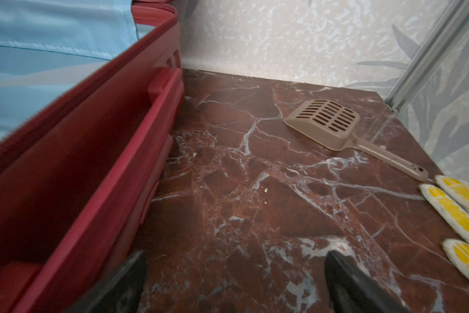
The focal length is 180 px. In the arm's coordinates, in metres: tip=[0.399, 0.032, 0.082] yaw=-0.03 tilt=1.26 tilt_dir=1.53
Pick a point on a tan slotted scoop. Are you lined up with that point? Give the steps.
Tan slotted scoop: at (321, 118)
Spot straight below the gripper: (230, 291)
Error right in the picture ≈ 0.133 m
Error up in the picture ≈ 0.201 m
Picture right, in the arm's axes = (cos(yaw), sin(yaw)) = (cos(-0.03), sin(-0.03)) = (1.000, -0.030)
Picture up, in the arm's axes = (-sin(yaw), cos(yaw)) = (0.030, 1.000)
Move = error right × picture right + error up × picture up = 0.133 × (1.000, -0.030) + 0.201 × (0.030, 1.000) = (0.139, 0.197) m
Goal = tip + move = (0.399, 0.032) + (0.139, 0.197) = (0.538, 0.229) m
Distance to move = √(0.139² + 0.197²) = 0.241 m
Lined up (within 0.02 m)? 0.241 ≥ 0.02, so no
